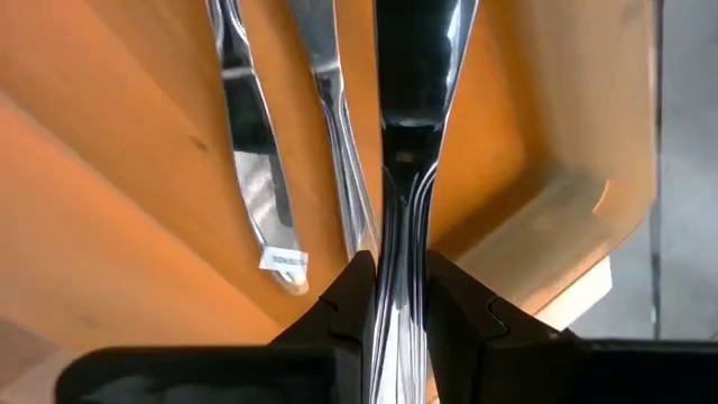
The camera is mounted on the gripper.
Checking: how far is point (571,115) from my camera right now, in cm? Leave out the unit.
18.3
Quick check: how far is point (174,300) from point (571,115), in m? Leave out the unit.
0.212
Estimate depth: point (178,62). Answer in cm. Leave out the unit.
12.6
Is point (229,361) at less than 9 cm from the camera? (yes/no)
yes
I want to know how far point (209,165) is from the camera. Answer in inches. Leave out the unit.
5.7
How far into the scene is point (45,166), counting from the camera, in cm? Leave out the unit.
12.3
